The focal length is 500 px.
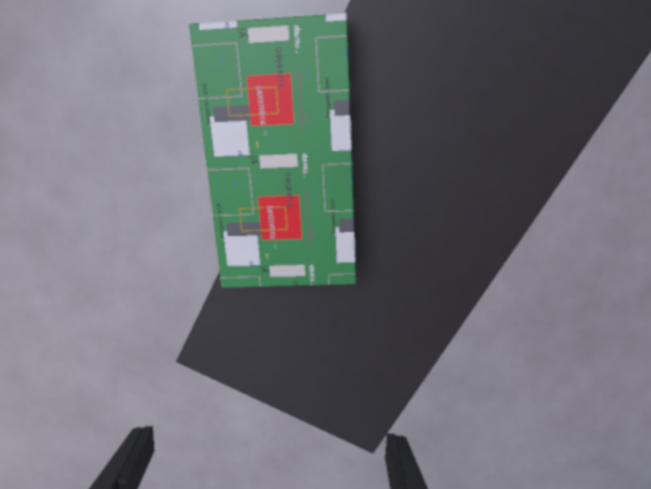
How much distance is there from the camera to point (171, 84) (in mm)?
376

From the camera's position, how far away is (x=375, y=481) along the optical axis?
19.37 inches

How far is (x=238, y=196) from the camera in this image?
1.190 feet

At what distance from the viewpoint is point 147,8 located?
35.8 centimetres

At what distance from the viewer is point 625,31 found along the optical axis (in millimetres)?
351

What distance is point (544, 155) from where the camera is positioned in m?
0.381

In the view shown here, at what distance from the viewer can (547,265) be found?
0.411 m

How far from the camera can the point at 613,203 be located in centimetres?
39.2

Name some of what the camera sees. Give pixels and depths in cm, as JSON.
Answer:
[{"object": "box", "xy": [278, 148], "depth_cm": 35.0}]

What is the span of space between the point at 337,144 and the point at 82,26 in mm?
213

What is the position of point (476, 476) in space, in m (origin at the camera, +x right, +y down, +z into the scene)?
(0.145, 0.222, 0.484)

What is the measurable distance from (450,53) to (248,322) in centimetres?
27.4

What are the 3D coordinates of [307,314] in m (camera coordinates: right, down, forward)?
(-0.016, 0.061, 0.435)
